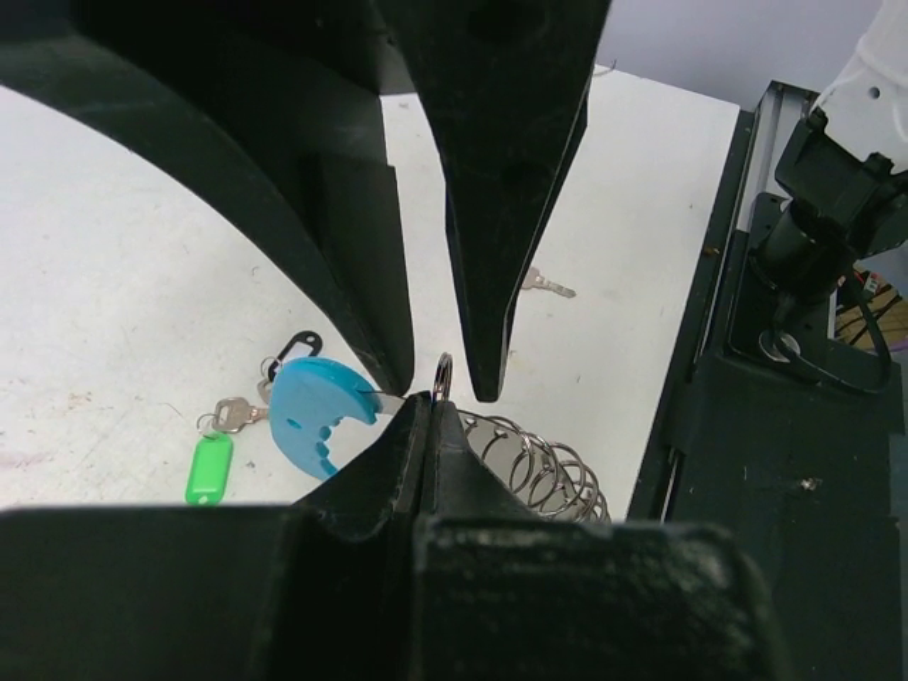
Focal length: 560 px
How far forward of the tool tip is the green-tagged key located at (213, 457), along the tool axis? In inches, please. 3.2 inches
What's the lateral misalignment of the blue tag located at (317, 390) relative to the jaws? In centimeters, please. left by 3.4 centimeters
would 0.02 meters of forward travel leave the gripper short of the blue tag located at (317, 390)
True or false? false
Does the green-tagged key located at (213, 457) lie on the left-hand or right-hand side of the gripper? left
